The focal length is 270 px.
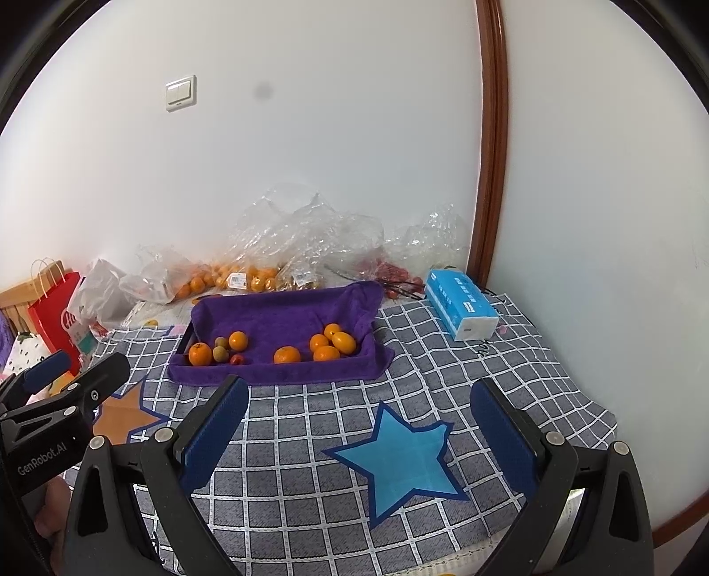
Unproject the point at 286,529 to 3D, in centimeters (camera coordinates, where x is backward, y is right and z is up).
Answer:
(-20.5, -7.7, -23.9)

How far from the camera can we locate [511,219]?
604 millimetres

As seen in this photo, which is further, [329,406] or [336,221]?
[336,221]

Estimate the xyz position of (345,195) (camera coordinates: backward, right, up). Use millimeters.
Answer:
(-639, -35, 264)

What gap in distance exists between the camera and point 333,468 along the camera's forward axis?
0.892 feet

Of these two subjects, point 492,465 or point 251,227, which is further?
point 251,227

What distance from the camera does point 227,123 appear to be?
1.622ft

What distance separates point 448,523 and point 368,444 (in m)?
0.141

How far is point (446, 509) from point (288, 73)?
83.8 cm

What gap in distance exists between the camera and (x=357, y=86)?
497mm

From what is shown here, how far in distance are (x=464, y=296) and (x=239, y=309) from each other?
0.441 m

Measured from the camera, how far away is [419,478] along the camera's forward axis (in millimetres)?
262

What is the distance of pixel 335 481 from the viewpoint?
259 millimetres

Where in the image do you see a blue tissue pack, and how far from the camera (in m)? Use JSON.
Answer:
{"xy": [460, 305], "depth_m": 0.454}

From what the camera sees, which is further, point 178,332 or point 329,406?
point 178,332

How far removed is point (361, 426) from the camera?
1.078ft

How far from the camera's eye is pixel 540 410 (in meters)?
0.315

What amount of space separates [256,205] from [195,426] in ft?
1.834

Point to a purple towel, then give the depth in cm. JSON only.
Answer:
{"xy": [283, 310], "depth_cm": 53.9}
